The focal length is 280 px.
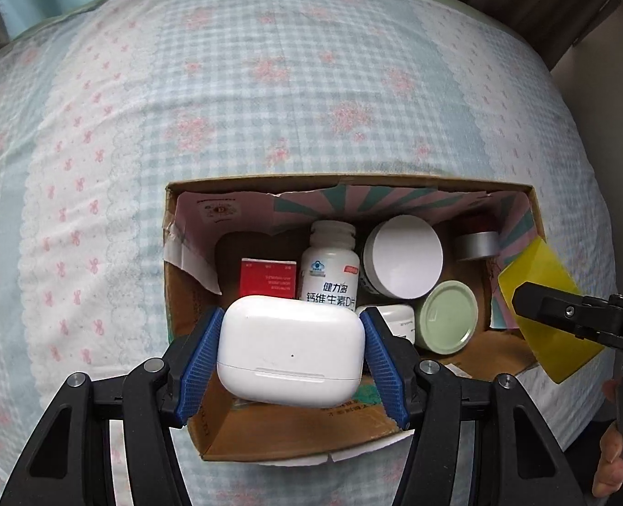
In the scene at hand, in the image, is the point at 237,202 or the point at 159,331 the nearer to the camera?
the point at 237,202

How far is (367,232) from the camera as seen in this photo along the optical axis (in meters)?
0.246

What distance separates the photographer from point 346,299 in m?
0.208

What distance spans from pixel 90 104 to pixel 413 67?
42.9 centimetres

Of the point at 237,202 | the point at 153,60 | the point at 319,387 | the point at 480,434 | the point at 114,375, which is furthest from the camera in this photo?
the point at 153,60

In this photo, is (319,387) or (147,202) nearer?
(319,387)

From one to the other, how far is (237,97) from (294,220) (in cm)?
15.9

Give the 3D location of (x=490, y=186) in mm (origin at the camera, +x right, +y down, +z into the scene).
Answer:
(149, -53, 195)

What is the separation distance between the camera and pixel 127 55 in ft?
0.792

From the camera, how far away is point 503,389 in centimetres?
6.3

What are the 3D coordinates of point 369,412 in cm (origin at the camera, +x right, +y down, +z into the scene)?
(4.3, 11.3, 17.5)

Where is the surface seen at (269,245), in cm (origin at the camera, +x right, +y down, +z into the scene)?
(-3.6, -0.7, 24.1)

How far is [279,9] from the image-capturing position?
0.284 metres

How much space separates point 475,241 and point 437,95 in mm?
212

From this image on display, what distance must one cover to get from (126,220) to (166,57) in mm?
214

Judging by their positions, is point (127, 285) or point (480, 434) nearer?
point (480, 434)

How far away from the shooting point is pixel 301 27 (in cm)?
28.8

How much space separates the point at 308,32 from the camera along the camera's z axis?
0.948 feet

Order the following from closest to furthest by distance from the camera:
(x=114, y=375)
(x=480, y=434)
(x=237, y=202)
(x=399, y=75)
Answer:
(x=480, y=434), (x=237, y=202), (x=114, y=375), (x=399, y=75)

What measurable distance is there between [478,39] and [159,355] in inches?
28.21

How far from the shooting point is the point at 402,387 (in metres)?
0.072

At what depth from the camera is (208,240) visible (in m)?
0.205

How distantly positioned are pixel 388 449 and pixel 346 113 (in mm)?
364
